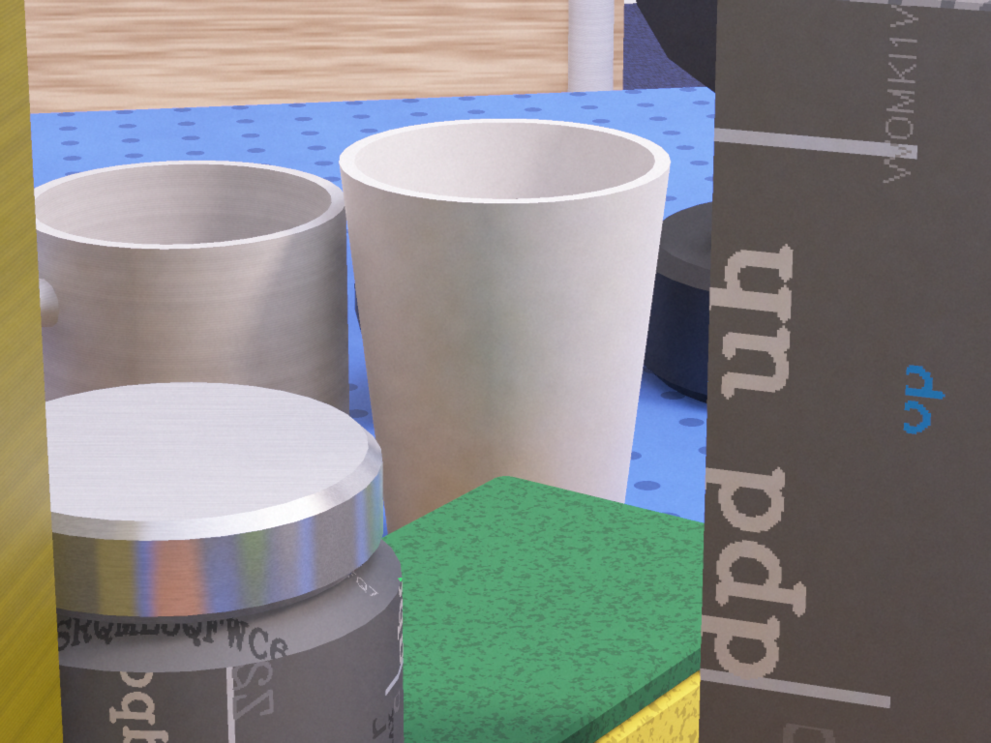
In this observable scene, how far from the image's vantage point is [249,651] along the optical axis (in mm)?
395

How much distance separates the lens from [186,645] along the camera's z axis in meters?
0.394

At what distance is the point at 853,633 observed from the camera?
417mm

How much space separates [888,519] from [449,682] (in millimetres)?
99

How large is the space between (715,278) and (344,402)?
0.219 metres

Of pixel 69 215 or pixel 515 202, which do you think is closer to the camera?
pixel 515 202

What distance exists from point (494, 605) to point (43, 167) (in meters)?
0.474

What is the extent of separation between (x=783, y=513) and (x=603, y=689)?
7.4 centimetres

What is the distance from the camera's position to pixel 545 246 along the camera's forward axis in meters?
0.565

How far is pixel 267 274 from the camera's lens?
1.920ft

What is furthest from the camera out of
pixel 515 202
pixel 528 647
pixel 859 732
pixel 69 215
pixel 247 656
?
pixel 69 215

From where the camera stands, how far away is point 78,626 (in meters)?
0.396

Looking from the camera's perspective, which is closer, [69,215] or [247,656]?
[247,656]

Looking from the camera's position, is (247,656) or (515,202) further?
(515,202)

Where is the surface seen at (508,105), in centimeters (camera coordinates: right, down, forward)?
(0.5, -9.3, 102.7)

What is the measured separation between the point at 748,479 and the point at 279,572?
0.069 m

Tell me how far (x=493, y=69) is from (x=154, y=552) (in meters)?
1.418

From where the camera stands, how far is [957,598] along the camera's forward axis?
0.409 meters

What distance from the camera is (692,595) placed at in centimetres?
51.4

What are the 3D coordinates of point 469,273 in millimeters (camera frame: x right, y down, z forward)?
(-5, -19, 567)

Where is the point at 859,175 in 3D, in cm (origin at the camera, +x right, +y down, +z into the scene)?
(4.9, -2.7, 39.5)

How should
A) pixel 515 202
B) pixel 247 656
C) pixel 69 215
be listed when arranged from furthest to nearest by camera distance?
pixel 69 215 > pixel 515 202 > pixel 247 656

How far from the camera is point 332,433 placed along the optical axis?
42.1 centimetres
